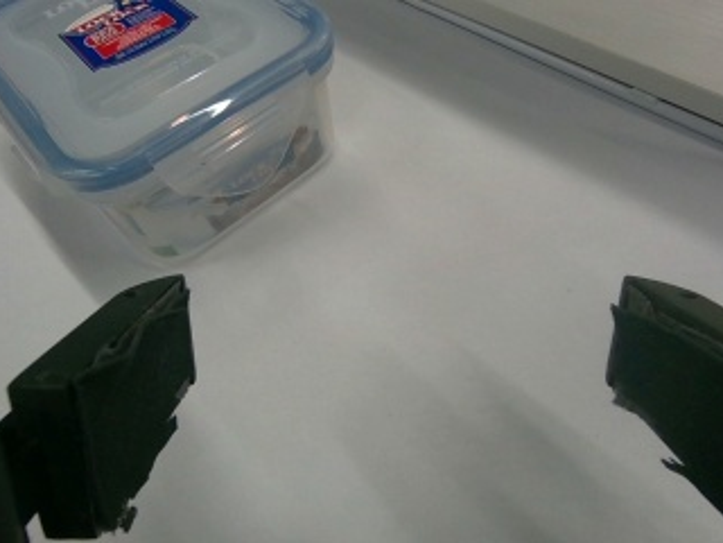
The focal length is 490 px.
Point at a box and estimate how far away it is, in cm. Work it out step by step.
Pixel: (152, 102)
Edge pixels: (7, 133), (330, 133)
Span in the image = 330 - 7 = 323 px
Real span ≈ 10.1 cm
Distance from the camera = focal length · real span / span in the image = 490 · 10.1 / 323 = 15.3 cm
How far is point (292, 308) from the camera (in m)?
0.157
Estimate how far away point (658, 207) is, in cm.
16.2
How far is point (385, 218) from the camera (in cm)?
17.2
